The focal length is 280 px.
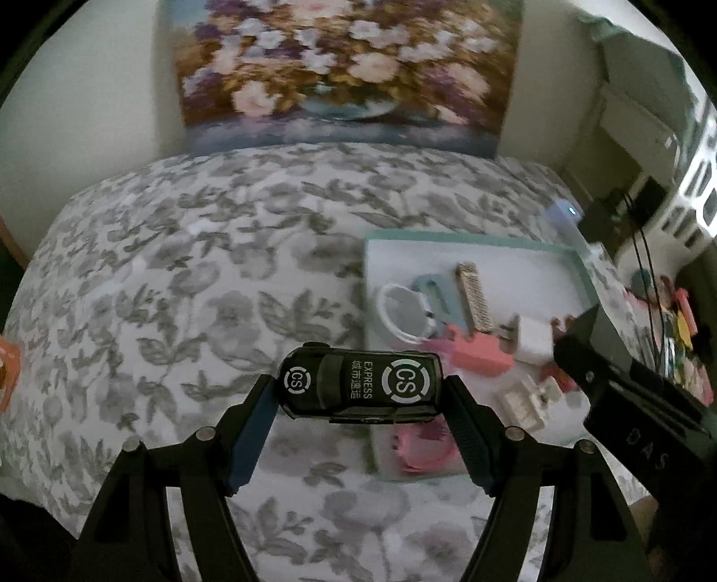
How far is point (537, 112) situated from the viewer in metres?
0.372

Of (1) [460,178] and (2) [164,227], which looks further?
(1) [460,178]

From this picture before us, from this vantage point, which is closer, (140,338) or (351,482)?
(351,482)

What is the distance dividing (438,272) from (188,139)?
1.656 feet

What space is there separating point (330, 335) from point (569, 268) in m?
0.327

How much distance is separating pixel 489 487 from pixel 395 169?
1.334 feet

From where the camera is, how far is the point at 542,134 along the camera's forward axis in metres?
0.416

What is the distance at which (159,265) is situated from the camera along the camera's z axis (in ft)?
0.915

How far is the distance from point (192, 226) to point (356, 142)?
0.301m

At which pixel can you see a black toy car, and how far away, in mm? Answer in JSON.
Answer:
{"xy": [360, 385], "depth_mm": 98}

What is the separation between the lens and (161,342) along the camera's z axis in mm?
232

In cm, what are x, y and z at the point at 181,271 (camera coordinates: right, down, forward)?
(-20.8, -4.3, 27.6)

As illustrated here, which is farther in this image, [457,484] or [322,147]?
[322,147]

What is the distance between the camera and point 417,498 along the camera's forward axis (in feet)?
0.582

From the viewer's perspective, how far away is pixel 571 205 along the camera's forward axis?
1.100 feet

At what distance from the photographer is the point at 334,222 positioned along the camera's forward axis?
1.022 feet

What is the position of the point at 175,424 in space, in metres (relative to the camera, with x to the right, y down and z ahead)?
(-0.165, 0.106, 0.194)

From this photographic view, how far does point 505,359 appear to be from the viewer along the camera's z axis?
213 millimetres
